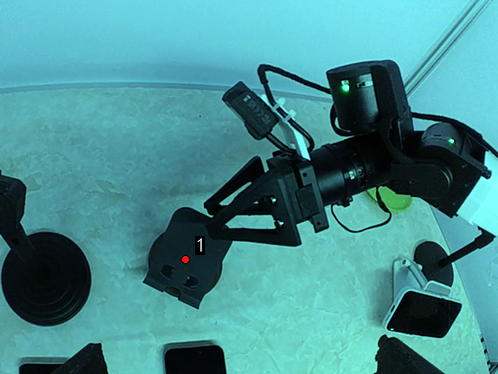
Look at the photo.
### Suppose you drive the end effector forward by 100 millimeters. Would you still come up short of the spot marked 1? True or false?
True.

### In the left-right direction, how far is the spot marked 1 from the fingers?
57 millimeters to the left to line up with the spot marked 1.

